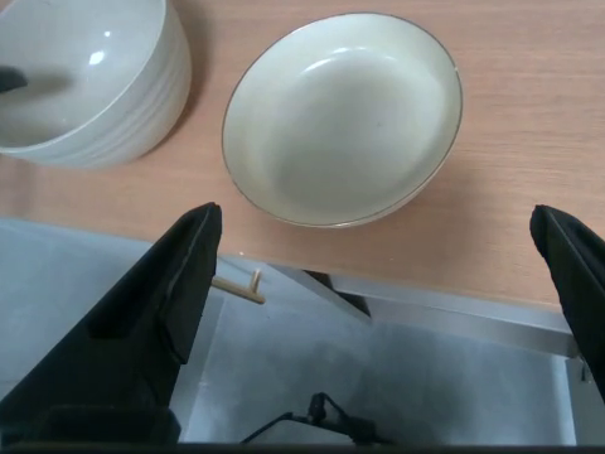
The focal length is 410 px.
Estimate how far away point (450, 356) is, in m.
0.899
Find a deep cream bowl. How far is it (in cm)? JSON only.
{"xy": [73, 76], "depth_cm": 31.1}
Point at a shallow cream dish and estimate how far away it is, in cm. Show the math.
Position in the image: (344, 114)
Endpoints: (223, 120), (460, 120)
Size in the image = 460 - 223 = 237 px
Actual size ≈ 15.5 cm
Depth = focal length · actual size / size in the image = 410 · 15.5 / 237 = 26.8 cm
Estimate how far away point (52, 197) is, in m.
0.329
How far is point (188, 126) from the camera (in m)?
0.323
